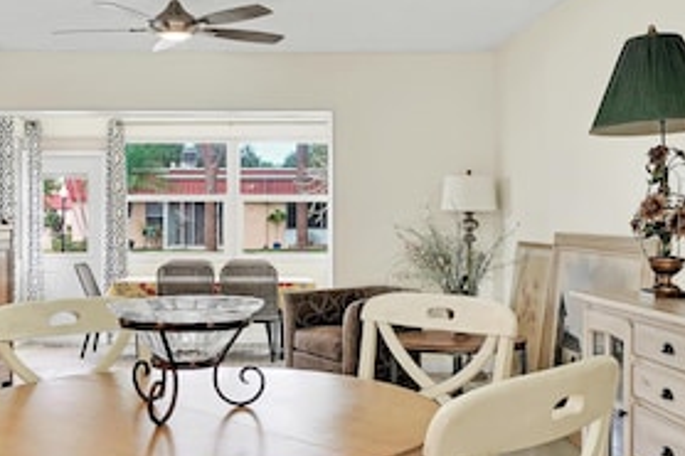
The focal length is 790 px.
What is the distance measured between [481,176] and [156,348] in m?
4.39

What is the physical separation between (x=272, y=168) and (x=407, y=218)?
107 inches

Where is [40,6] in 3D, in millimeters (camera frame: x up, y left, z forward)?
(1334, 1819, 4591)

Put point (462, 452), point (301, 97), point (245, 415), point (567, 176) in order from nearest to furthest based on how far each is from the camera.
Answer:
point (462, 452)
point (245, 415)
point (567, 176)
point (301, 97)

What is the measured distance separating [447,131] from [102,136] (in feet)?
13.2

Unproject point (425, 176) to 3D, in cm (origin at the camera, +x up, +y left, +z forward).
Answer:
(40, -62, 615)

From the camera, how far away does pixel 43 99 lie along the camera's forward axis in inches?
228

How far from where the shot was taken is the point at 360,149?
610cm

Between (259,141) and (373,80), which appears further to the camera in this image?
(259,141)

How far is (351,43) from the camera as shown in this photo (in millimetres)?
5735

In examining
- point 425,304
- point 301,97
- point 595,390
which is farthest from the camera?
point 301,97

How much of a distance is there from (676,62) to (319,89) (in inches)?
140

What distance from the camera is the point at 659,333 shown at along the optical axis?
105 inches

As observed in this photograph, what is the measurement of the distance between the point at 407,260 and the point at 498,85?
148cm

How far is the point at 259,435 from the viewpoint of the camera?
1.58 meters

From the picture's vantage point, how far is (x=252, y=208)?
335 inches

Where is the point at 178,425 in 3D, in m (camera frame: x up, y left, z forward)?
(-0.41, 0.35, 1.64)

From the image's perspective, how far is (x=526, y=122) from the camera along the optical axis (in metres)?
5.46

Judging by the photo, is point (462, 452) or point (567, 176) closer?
point (462, 452)

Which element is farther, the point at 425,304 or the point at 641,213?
the point at 641,213

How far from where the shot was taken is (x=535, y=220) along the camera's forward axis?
17.4ft

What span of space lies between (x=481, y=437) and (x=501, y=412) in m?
0.05

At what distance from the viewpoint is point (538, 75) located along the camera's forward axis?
522 centimetres
